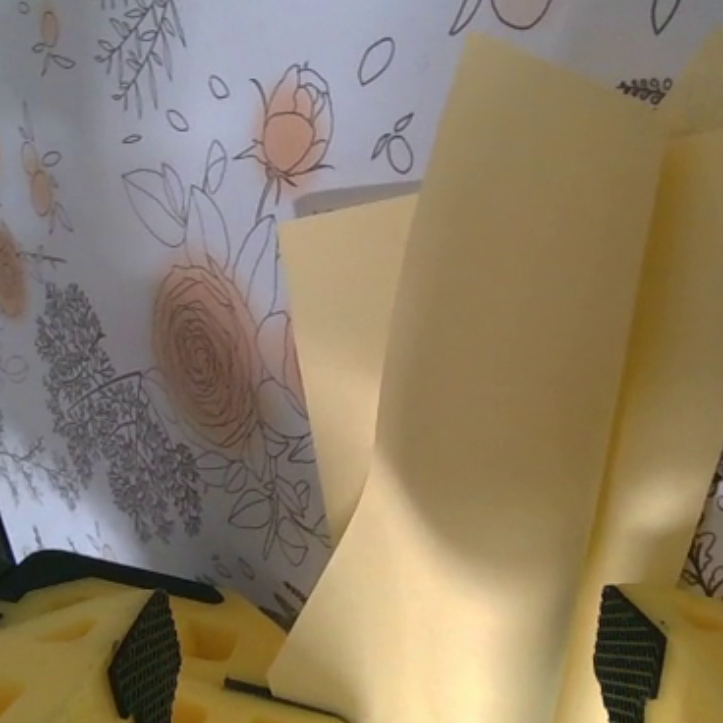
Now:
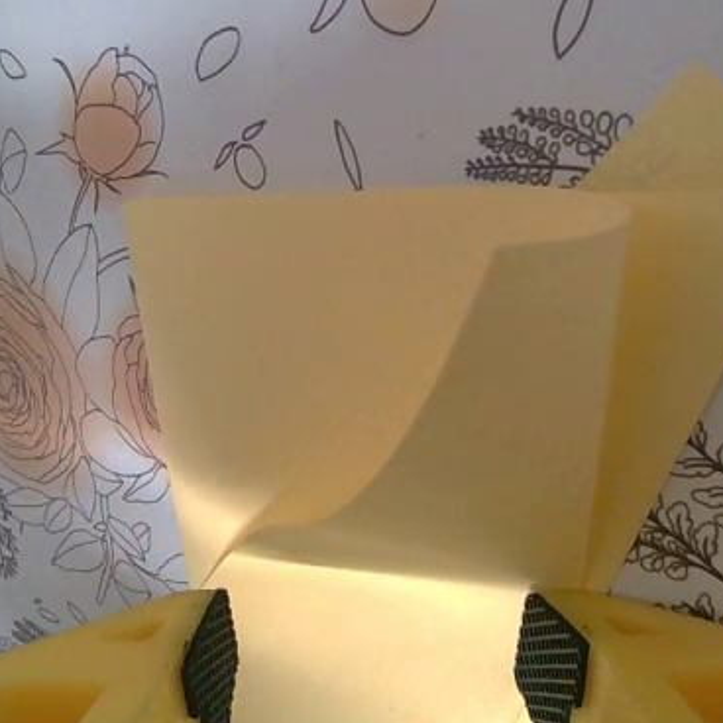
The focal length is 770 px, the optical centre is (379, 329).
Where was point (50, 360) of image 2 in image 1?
[236, 336]
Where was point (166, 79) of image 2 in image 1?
[335, 86]
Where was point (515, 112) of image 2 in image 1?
[620, 86]
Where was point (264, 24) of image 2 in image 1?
[413, 32]
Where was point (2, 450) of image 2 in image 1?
[195, 419]
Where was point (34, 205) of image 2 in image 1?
[230, 202]
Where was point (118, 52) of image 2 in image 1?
[299, 67]
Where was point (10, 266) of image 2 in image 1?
[209, 255]
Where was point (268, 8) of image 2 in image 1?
[416, 19]
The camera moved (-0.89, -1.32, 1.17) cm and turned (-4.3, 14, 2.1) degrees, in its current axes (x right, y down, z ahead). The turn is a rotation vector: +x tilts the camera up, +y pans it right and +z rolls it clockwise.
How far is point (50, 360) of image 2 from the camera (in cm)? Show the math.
In image 1: (236, 336)
Lens distortion: small
With the camera's turn undone = (236, 336) rotated by (4.3, -14, -2.1) degrees = (26, 285)
Shift in y = 285 - 360 = -75 px
Pixels from centre = 285 - 329 = -44 px
Depth = (focal length * move down - pixels from centre * move ahead) / shift = (770 * (-1.32) - (-44) * 1.17) / (-75) = (-1016.4 - (-51.48)) / (-75) = -964.92 / (-75) = 12.9 cm
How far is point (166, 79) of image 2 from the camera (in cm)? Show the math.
In image 1: (335, 86)
Lens distortion: small
With the camera's turn undone = (335, 86) rotated by (4.3, -14, -2.1) degrees = (125, 13)
Shift in y = 13 - 79 = -66 px
Pixels from centre = 13 - 329 = -316 px
Depth = (focal length * move down - pixels from centre * move ahead) / shift = (770 * (-1.32) - (-316) * 1.17) / (-66) = (-1016.4 - (-369.72)) / (-66) = -646.68 / (-66) = 9.8 cm
